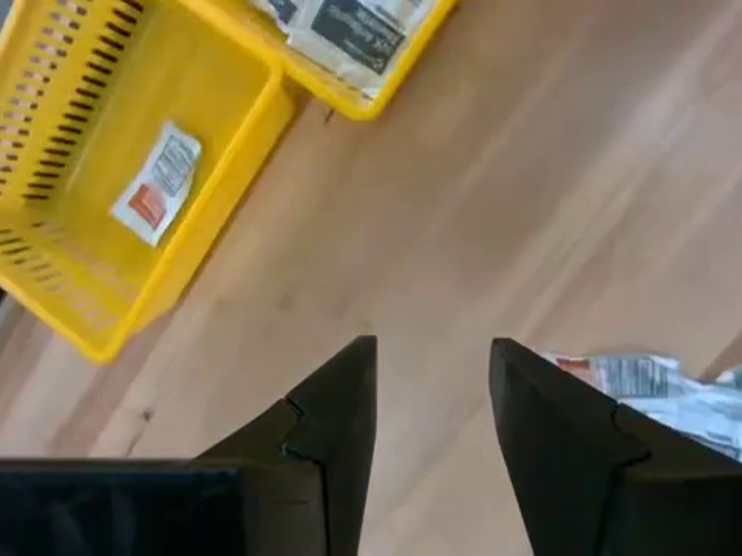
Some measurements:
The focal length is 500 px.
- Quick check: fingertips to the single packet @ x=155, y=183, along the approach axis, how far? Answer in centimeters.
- around 16.3 cm
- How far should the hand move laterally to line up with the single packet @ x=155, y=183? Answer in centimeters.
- left 13.2 cm
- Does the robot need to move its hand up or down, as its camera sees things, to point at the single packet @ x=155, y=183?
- up
